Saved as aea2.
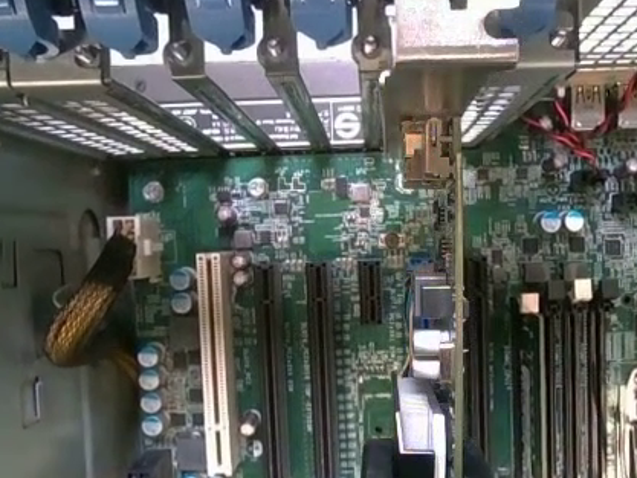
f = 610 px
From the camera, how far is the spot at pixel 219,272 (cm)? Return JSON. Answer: {"answer_cm": 23.1}
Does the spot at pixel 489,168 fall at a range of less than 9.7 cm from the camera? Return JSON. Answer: {"answer": false}
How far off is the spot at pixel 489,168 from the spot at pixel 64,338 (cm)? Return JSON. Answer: {"answer_cm": 16.0}
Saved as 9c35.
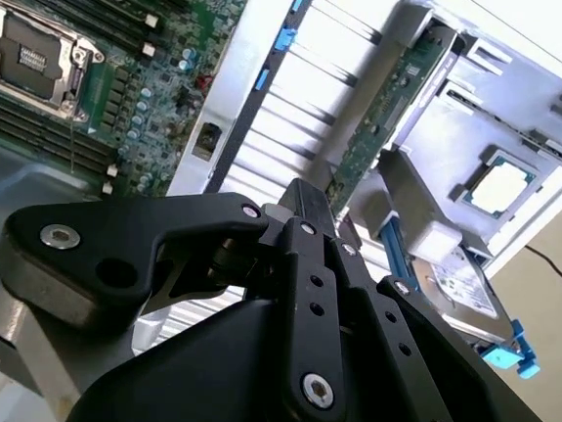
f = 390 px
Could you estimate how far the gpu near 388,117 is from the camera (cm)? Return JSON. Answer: {"answer_cm": 29.3}
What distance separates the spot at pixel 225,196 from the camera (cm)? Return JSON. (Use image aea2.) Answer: {"answer_cm": 24.4}
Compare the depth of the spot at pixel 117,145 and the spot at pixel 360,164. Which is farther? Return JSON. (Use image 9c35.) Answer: {"answer": "spot at pixel 117,145"}
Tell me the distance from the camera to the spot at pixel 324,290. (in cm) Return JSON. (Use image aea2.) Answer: {"answer_cm": 23.2}
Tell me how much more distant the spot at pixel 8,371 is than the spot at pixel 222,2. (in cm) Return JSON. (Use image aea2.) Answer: {"answer_cm": 5.9}
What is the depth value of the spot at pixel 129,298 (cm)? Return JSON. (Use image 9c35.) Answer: {"answer_cm": 6.7}
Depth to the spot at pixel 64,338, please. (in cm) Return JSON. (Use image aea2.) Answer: {"answer_cm": 18.0}
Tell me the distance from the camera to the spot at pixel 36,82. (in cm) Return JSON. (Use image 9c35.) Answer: {"answer_cm": 32.6}
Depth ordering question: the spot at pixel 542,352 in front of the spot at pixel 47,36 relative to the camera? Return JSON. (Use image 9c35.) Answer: {"answer": false}
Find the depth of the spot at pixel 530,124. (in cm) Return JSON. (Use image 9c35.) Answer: {"answer_cm": 34.9}
